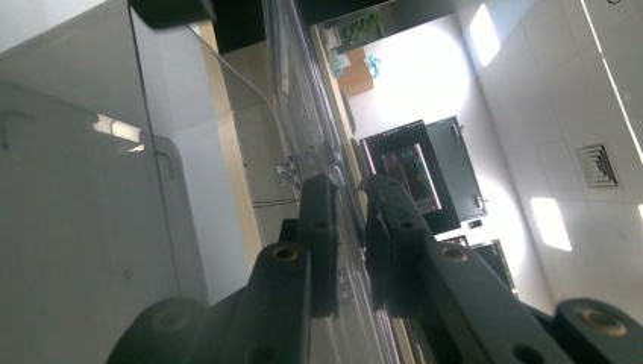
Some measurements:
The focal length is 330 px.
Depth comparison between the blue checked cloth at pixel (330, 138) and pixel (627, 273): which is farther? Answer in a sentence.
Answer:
This photo doesn't show any blue checked cloth.
Range to the box wall at pixel (91, 197)? [cm] Answer in a sentence.
Answer:
I'd estimate 20 cm.
